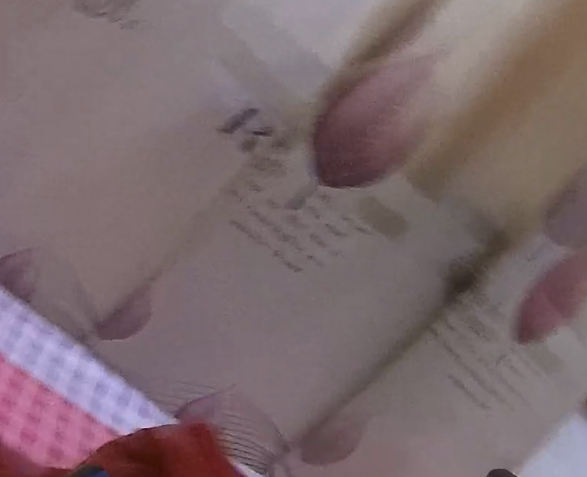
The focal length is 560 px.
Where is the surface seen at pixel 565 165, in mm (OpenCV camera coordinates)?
(295, -90, 559)

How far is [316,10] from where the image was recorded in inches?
20.80

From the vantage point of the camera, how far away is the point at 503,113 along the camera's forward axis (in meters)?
0.546

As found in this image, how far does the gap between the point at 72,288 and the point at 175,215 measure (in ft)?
0.423

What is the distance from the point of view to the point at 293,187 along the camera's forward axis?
523 mm

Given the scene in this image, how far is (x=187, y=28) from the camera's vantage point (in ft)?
1.685

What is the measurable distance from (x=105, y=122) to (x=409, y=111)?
28.8 centimetres

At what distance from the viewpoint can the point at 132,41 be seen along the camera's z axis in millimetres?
506

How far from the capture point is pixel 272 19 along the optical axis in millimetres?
525

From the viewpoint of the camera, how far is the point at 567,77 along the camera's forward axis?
551 mm

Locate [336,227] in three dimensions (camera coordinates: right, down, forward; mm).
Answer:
(40, -11, 528)

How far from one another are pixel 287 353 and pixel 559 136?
0.377 metres

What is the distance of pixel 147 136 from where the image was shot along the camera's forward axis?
0.525 m

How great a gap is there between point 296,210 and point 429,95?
169mm

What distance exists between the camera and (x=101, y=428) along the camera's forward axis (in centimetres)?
44.3

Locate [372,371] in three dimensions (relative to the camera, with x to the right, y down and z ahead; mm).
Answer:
(82, 137, 566)

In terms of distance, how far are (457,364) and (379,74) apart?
31.1 cm

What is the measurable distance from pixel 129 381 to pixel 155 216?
6.73 inches
